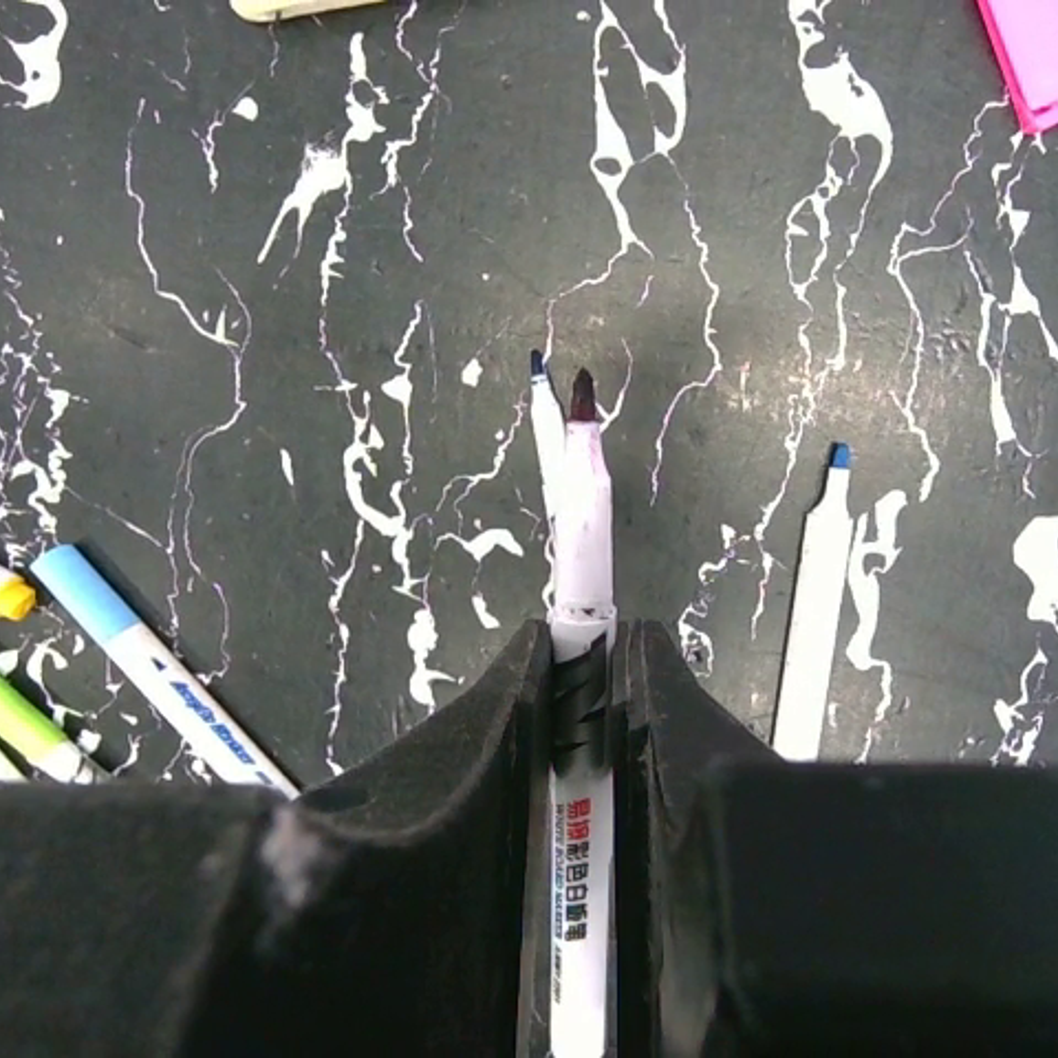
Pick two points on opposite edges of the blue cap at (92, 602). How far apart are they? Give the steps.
Physical size ≈ 3.0 cm
Opposite edges: (47, 552), (119, 632)
Size in pixels = sqrt((119 - 47)^2 + (632 - 552)^2) = 108 px
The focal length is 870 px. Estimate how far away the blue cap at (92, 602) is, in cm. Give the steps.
Depth = focal length * physical size / size in pixels = 870 * 3.0 / 108 = 24.2 cm
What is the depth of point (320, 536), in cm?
24.8
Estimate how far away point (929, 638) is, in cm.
24.9
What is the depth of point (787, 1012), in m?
0.03
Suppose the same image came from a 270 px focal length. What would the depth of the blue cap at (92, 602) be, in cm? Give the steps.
Depth = focal length * physical size / size in pixels = 270 * 3.0 / 108 = 7.5 cm
